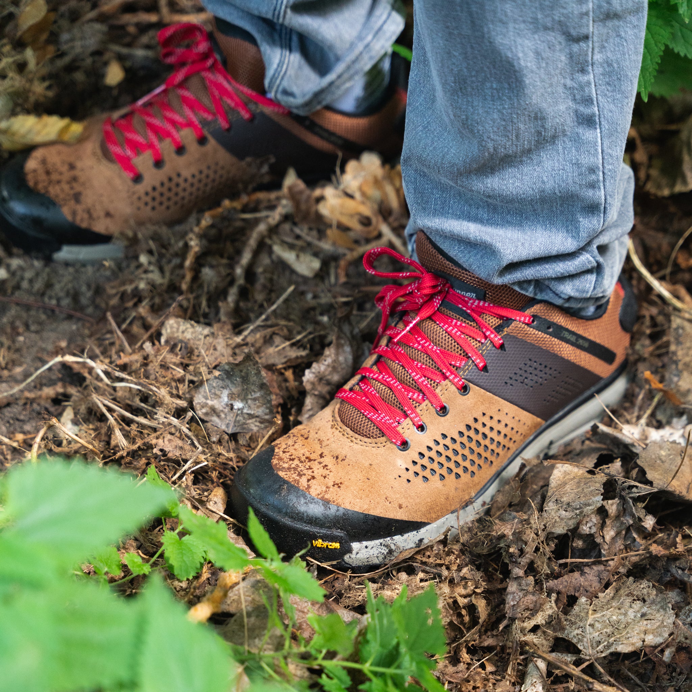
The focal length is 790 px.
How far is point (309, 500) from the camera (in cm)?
42.7
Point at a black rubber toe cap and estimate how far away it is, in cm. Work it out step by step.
Location: (304, 514)
Edge pixels: (232, 488), (416, 529)
Span in pixels = √((416 − 232)² + (529 − 488)²) = 189 px
True span ≈ 10.3 cm
Depth = focal length × true span / span in pixels = 790 × 10.3 / 189 = 43.1 cm
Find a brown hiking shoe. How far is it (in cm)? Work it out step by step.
Location: (437, 415)
Edge pixels: (270, 531), (625, 282)
Span in pixels = √((625 − 270)² + (531 − 282)²) = 434 px
True span ≈ 25.4 cm
Depth = focal length × true span / span in pixels = 790 × 25.4 / 434 = 46.2 cm
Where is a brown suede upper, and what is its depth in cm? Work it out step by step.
Location: (466, 424)
Edge pixels: (316, 496), (618, 319)
Span in pixels = √((618 − 316)² + (496 − 319)²) = 350 px
True span ≈ 20.3 cm
Depth = focal length × true span / span in pixels = 790 × 20.3 / 350 = 45.8 cm
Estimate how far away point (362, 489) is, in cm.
43.4
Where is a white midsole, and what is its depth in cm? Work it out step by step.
Location: (482, 501)
Edge pixels: (353, 566), (627, 383)
Span in pixels = √((627 − 353)² + (566 − 383)²) = 329 px
True span ≈ 19.8 cm
Depth = focal length × true span / span in pixels = 790 × 19.8 / 329 = 47.5 cm
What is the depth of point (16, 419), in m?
0.507
